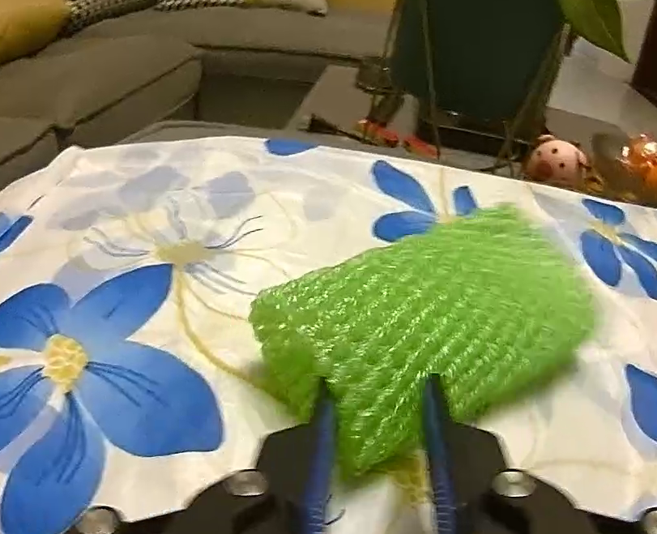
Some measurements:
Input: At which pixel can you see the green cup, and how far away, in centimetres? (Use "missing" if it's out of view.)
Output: missing
Input: Point to the flower-print cloth, then give the depth in centimetres. (Use "missing" if it's out of view.)
Output: (78, 369), 13.9 centimeters
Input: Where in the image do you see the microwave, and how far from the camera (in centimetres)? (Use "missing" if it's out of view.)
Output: missing
